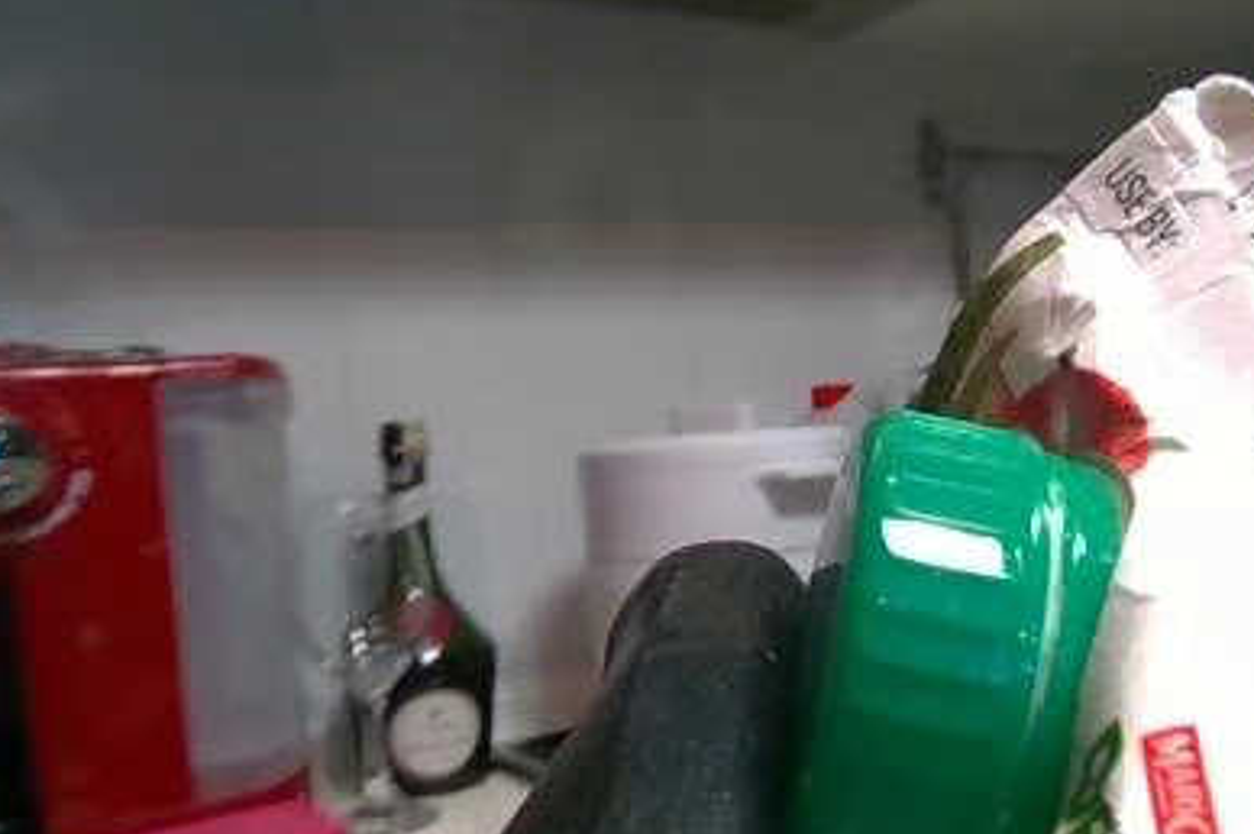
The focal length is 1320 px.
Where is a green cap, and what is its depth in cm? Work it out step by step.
Pixel: (929, 670)
Edge pixels: (812, 644), (1073, 706)
Size in the image = √((1073 - 812)² + (706 - 644)²) = 268 px
Actual size ≈ 1.4 cm
Depth = focal length × actual size / size in the image = 1320 × 1.4 / 268 = 6.9 cm
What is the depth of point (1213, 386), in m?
0.08
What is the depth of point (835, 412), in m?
1.07
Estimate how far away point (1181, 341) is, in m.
0.08
